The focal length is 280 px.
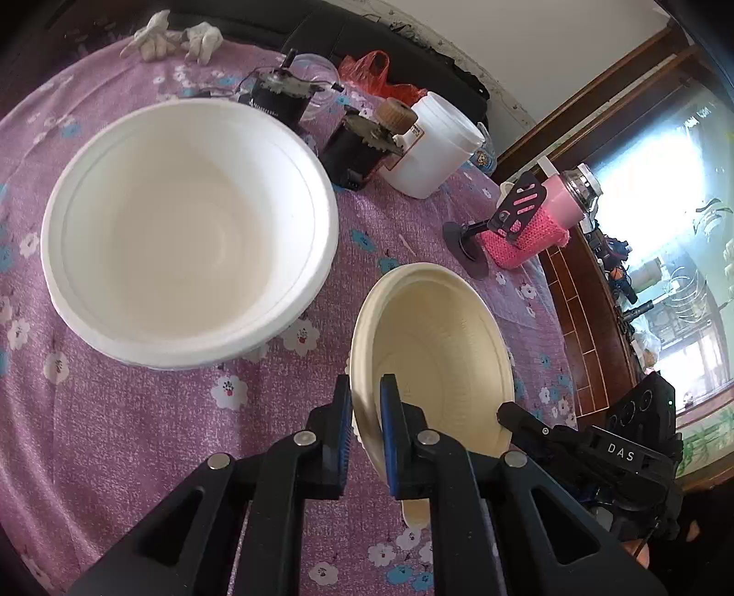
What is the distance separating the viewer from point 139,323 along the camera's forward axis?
10.8cm

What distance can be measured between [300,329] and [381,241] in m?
0.11

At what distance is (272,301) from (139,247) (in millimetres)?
91

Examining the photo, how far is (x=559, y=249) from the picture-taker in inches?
34.80

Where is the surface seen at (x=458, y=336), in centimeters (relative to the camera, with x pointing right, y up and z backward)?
(6.2, -1.9, -18.2)

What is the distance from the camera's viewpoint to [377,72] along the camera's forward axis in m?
0.68

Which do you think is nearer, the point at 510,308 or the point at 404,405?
the point at 404,405

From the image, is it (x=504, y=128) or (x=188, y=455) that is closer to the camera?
(x=188, y=455)

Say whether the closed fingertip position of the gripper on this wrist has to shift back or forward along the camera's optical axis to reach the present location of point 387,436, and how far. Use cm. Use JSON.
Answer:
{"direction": "back", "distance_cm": 4.8}

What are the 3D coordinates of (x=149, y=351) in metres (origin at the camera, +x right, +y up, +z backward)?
(-0.075, -0.015, -0.075)

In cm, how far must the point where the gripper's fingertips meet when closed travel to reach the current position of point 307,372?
4.1

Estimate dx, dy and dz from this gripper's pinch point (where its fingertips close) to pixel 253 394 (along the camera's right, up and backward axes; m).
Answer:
(-0.058, -0.010, -0.003)

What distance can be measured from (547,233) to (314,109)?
30.5 cm

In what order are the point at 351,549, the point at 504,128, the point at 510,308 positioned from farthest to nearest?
the point at 504,128, the point at 510,308, the point at 351,549

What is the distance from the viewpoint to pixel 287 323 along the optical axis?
4.25 inches

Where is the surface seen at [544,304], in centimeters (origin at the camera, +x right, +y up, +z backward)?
(28.5, 0.7, -38.7)

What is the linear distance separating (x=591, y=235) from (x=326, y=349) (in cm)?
117.0

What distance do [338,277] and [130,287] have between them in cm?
13.5

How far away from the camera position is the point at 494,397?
0.18 meters

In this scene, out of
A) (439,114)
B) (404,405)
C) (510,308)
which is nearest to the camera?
(404,405)

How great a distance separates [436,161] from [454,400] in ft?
0.74

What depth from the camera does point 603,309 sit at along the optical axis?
0.70 metres

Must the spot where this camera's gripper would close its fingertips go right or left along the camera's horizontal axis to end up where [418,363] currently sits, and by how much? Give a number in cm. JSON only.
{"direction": "right", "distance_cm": 3.3}

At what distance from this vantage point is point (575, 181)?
24.6 cm

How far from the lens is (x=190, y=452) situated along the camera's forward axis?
10.3 centimetres

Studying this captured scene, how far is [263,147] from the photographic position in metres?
0.14

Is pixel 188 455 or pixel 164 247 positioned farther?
pixel 164 247
